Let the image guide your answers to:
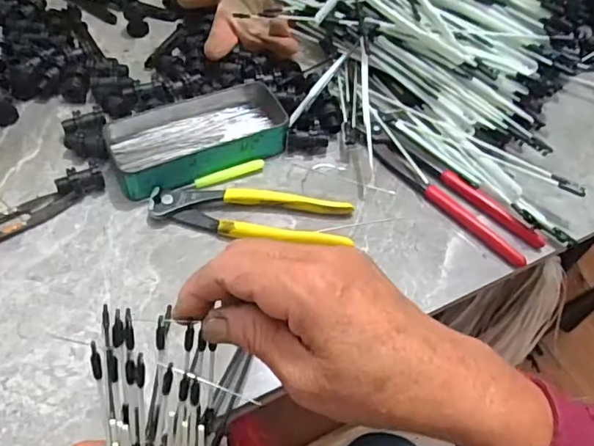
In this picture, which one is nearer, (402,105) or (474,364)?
(474,364)

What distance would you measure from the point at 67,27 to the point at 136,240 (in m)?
0.291

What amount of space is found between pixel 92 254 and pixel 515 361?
0.754 metres

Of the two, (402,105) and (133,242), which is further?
(402,105)

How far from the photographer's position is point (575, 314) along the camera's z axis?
4.331ft

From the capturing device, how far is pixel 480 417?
0.725ft

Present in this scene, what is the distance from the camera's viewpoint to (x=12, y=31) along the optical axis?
1.811 ft

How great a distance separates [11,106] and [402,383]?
1.467 ft

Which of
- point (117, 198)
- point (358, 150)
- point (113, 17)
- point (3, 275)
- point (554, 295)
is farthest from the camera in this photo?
point (554, 295)

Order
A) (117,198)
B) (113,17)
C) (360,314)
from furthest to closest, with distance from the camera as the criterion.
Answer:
(113,17)
(117,198)
(360,314)

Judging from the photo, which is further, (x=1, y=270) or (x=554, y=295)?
(x=554, y=295)

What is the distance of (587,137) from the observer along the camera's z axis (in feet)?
1.808

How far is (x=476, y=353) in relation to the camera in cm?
23.8

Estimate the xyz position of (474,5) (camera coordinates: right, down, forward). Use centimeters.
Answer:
(18.1, -22.1, 54.8)

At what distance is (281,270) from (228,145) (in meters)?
0.256

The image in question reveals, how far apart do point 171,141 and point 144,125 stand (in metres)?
0.028

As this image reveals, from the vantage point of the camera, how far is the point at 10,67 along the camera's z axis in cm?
50.6

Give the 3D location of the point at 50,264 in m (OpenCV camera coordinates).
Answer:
(-0.191, 0.032, 0.417)

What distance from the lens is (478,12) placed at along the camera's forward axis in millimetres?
546

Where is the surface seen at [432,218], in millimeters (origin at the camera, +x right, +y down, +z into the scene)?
(118, -4, 470)

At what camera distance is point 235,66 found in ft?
1.806

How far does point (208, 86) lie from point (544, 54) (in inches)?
12.63

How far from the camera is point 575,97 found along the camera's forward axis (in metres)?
0.596
